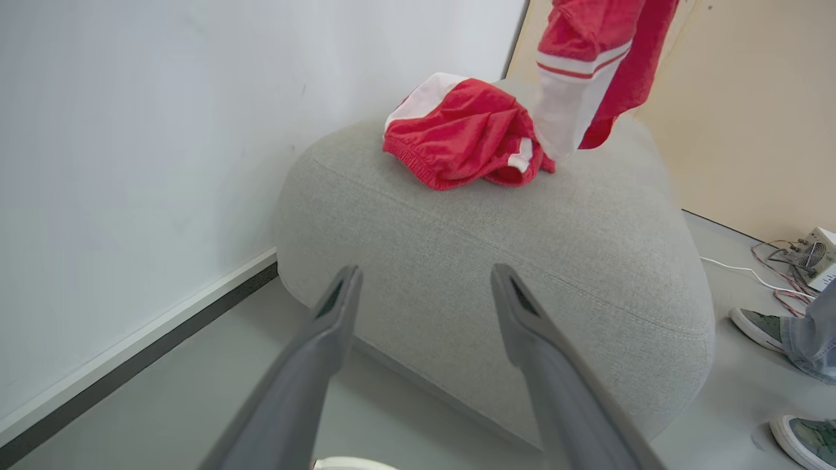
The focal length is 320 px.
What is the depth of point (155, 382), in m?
0.445
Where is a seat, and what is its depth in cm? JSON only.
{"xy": [522, 228], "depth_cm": 33.6}
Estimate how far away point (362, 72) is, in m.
0.614
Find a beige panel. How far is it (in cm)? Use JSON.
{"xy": [750, 111], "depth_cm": 103.6}
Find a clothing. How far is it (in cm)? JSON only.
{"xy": [469, 130], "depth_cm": 37.0}
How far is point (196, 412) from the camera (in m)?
0.430
